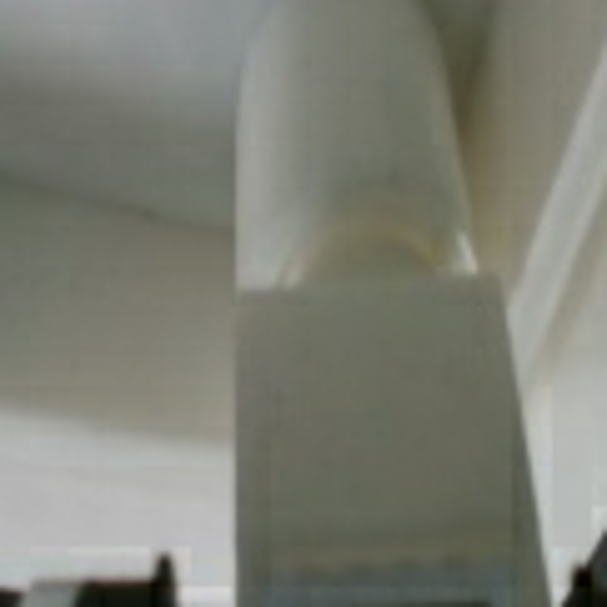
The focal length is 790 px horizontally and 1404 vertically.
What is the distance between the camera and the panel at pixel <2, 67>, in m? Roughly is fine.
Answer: Maybe 0.12 metres.
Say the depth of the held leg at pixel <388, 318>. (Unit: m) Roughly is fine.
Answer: 0.08 metres or so.
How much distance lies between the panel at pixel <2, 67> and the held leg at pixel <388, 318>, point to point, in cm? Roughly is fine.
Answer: It comes to 7 centimetres.
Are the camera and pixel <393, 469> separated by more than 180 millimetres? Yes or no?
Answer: No
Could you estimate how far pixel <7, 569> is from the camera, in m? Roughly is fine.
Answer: About 0.13 metres from the camera.
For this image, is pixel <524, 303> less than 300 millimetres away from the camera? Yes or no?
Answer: Yes
